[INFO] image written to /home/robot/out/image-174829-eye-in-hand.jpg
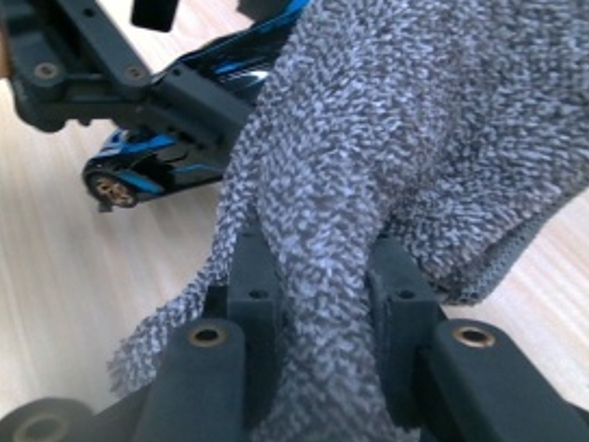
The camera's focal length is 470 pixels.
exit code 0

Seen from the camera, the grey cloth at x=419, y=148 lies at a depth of 9.7 centimetres.
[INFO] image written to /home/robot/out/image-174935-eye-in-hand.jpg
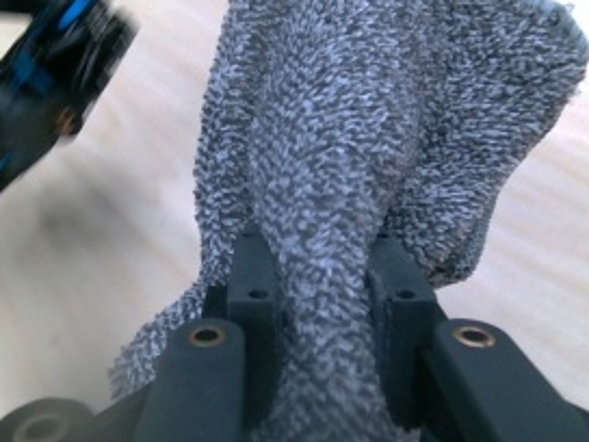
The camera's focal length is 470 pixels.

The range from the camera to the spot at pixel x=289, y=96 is 10.4 centimetres.
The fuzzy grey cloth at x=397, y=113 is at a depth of 9.6 centimetres.
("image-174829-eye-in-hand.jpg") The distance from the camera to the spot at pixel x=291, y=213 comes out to 9.3 centimetres.
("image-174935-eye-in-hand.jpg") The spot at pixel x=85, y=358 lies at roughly 22.9 centimetres from the camera.
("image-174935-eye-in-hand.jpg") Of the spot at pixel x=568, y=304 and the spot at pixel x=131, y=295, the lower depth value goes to the spot at pixel x=568, y=304.
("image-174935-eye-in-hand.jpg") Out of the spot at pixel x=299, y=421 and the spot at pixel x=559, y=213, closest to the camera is the spot at pixel x=299, y=421.
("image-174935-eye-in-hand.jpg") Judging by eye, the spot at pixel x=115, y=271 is 25.8 centimetres from the camera.
